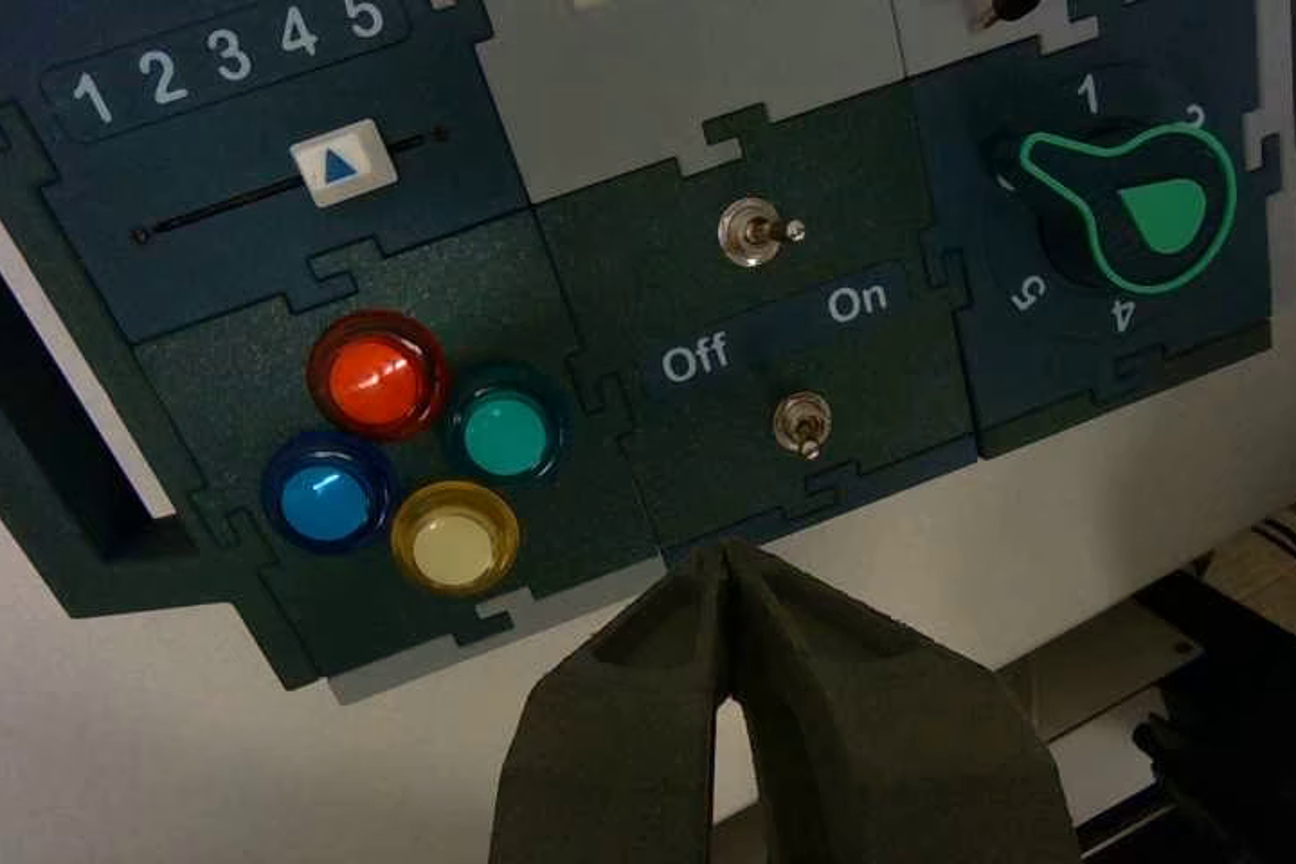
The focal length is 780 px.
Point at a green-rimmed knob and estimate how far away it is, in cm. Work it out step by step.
Pixel: (1136, 206)
Edge pixels: (1038, 217), (1236, 204)
Apparent size = √((1236 - 1038)² + (217 - 204)²) = 198 px
Physical size ≈ 4.9 cm
Depth = focal length × physical size / apparent size = 780 × 4.9 / 198 = 19.3 cm
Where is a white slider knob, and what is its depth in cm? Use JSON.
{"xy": [344, 162], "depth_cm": 16.4}
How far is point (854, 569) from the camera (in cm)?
33.5
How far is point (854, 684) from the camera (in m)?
0.082
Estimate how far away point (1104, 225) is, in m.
0.194
